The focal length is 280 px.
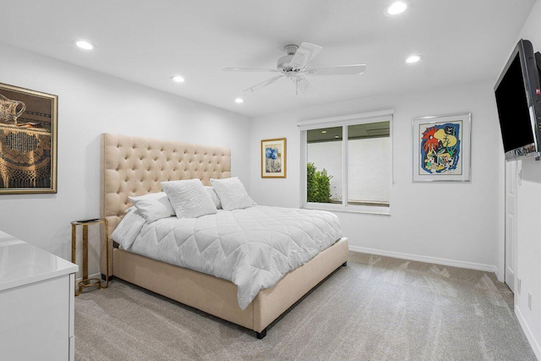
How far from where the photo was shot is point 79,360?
179 cm

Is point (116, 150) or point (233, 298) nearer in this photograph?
point (233, 298)

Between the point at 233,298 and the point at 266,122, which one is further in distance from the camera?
the point at 266,122

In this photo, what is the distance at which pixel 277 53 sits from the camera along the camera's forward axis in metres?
2.69

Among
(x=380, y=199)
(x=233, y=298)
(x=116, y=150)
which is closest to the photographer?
(x=233, y=298)

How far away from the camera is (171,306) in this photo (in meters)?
2.55

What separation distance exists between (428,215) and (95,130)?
14.3 feet

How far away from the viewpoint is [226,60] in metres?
2.87

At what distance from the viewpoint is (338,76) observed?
337 cm

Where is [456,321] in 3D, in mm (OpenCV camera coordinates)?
(1534, 1162, 2264)

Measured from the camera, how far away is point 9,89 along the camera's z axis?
2.52 m

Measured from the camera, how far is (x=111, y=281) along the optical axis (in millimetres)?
3162

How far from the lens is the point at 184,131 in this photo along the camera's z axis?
418cm

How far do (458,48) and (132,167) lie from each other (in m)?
3.75

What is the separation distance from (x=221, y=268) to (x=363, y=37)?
2288 mm

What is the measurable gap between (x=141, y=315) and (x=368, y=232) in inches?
129

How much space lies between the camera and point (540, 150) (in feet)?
5.26

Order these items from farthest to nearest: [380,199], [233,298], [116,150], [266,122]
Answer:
[266,122] → [380,199] → [116,150] → [233,298]

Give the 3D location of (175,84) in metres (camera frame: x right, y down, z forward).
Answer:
(-1.25, -1.26, 3.62)

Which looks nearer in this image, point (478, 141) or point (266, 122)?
point (478, 141)

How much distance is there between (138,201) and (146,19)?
183 centimetres

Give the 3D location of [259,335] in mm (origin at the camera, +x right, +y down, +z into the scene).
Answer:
(-85, 1148, 2041)

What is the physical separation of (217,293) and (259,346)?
52cm
